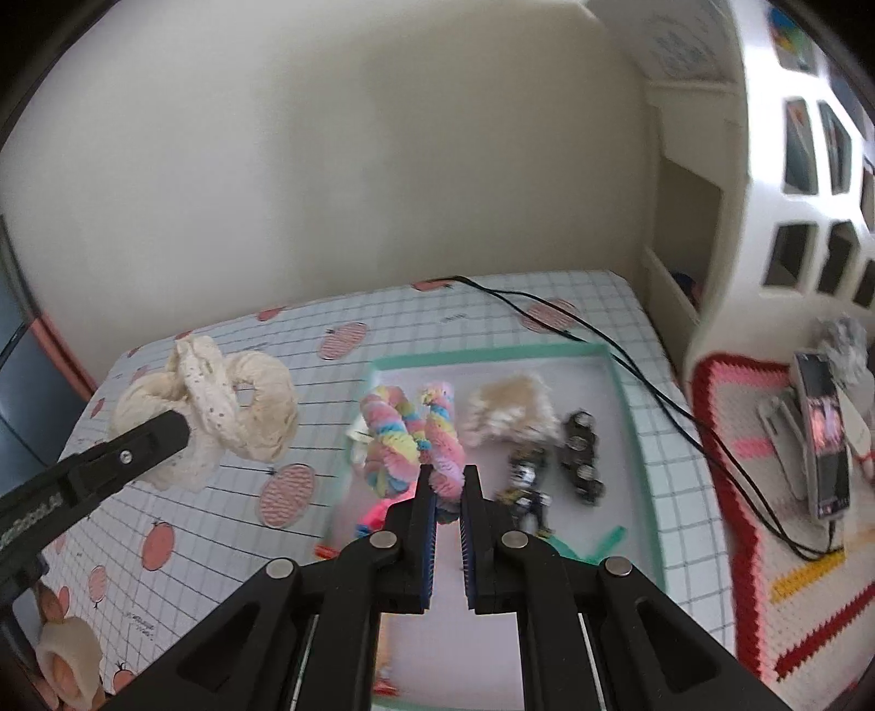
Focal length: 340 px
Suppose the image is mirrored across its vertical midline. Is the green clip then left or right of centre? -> left
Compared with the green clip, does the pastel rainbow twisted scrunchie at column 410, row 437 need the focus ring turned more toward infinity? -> no
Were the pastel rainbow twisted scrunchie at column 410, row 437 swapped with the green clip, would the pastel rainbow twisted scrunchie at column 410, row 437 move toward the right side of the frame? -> yes
